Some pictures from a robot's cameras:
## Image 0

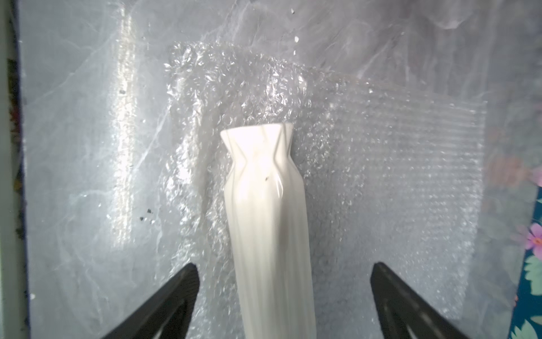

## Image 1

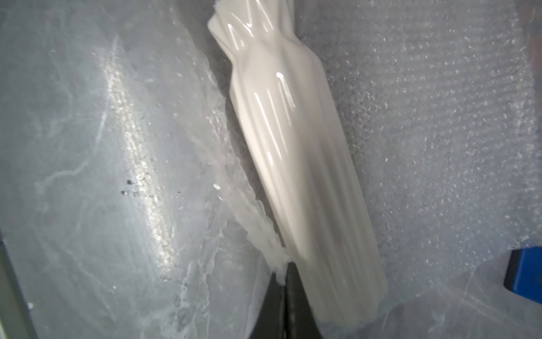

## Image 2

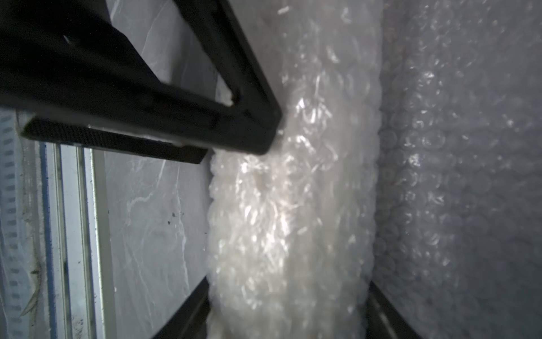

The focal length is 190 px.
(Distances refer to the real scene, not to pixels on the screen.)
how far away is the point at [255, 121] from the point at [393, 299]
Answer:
4 inches
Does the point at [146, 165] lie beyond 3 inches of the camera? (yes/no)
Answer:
yes
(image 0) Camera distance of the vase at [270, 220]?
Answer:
5 inches
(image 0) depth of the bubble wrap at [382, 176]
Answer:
9 inches
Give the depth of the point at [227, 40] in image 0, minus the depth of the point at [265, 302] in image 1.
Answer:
3 inches
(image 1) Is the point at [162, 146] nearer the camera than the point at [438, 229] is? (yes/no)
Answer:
yes
